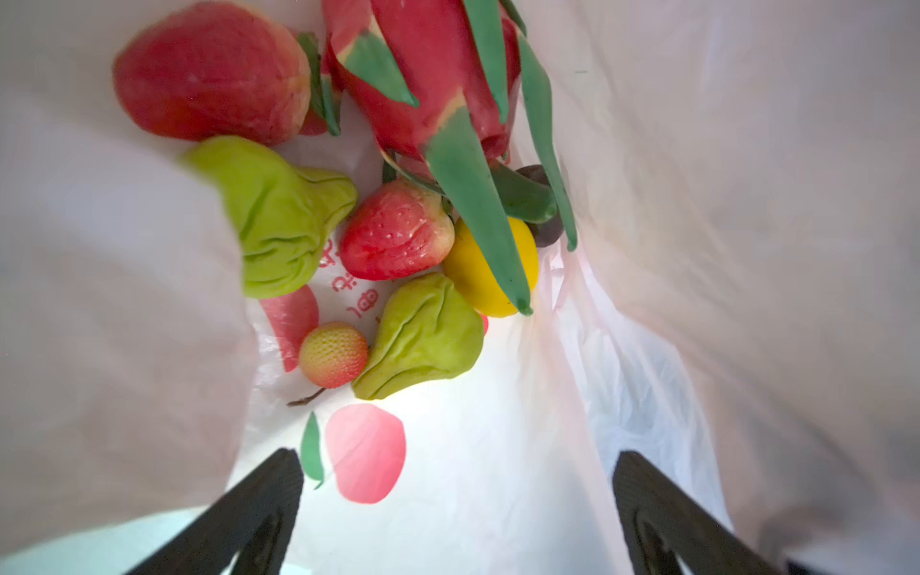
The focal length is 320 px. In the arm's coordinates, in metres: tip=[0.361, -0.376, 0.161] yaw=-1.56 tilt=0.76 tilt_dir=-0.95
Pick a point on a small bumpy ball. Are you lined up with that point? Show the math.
Small bumpy ball: pixel (332, 355)
Going straight down, the gripper lands at: (332, 374)
Offset right in the picture ≈ 0.000 m
Offset up in the picture ≈ 0.011 m
Picture right, in the arm's axes = (cos(yaw), sin(yaw)) = (cos(-1.56), sin(-1.56)) = (0.011, -1.000)
Picture up, in the arm's axes = (-sin(yaw), cos(yaw)) = (1.000, 0.011)
Move = offset right · picture right + offset up · picture up = 0.000 · (0.011, -1.000) + 0.011 · (1.000, 0.011) = (0.011, 0.000) m
Goal = tip + move = (0.361, -0.376) + (0.011, 0.000) = (0.372, -0.376) m
Distance to move = √(0.011² + 0.000²) = 0.011 m
Lined up (within 0.02 m)? 0.011 < 0.02, so yes
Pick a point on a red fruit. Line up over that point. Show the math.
Red fruit: pixel (213, 70)
Going straight down, the gripper lands at: (332, 374)
Offset right in the picture ≈ -0.050 m
Offset up in the picture ≈ 0.128 m
Picture right, in the arm's axes = (cos(yaw), sin(yaw)) = (cos(-1.56), sin(-1.56)) = (0.011, -1.000)
Picture up, in the arm's axes = (-sin(yaw), cos(yaw)) = (1.000, 0.011)
Move = offset right · picture right + offset up · picture up = -0.050 · (0.011, -1.000) + 0.128 · (1.000, 0.011) = (0.127, 0.051) m
Goal = tip + move = (0.361, -0.376) + (0.127, 0.051) = (0.488, -0.325) m
Distance to move = √(0.127² + 0.051²) = 0.137 m
Lined up before moving (within 0.02 m)? 0.137 ≥ 0.02, so no
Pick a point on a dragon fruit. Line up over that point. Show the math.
Dragon fruit: pixel (437, 74)
Going straight down, the gripper lands at: (332, 374)
Offset right in the picture ≈ 0.027 m
Offset up in the picture ≈ 0.135 m
Picture right, in the arm's axes = (cos(yaw), sin(yaw)) = (cos(-1.56), sin(-1.56)) = (0.011, -1.000)
Picture up, in the arm's axes = (-sin(yaw), cos(yaw)) = (1.000, 0.011)
Move = offset right · picture right + offset up · picture up = 0.027 · (0.011, -1.000) + 0.135 · (1.000, 0.011) = (0.135, -0.026) m
Goal = tip + move = (0.361, -0.376) + (0.135, -0.026) = (0.496, -0.402) m
Distance to move = √(0.135² + (-0.026)²) = 0.137 m
Lined up before moving (within 0.02 m)? 0.137 ≥ 0.02, so no
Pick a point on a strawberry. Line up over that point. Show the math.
Strawberry: pixel (396, 231)
Going straight down, the gripper lands at: (332, 374)
Offset right in the picture ≈ 0.037 m
Offset up in the picture ≈ 0.077 m
Picture right, in the arm's axes = (cos(yaw), sin(yaw)) = (cos(-1.56), sin(-1.56)) = (0.011, -1.000)
Picture up, in the arm's axes = (-sin(yaw), cos(yaw)) = (1.000, 0.011)
Move = offset right · picture right + offset up · picture up = 0.037 · (0.011, -1.000) + 0.077 · (1.000, 0.011) = (0.077, -0.036) m
Goal = tip + move = (0.361, -0.376) + (0.077, -0.036) = (0.438, -0.412) m
Distance to move = √(0.077² + (-0.036)²) = 0.085 m
Lined up before moving (within 0.02 m)? 0.085 ≥ 0.02, so no
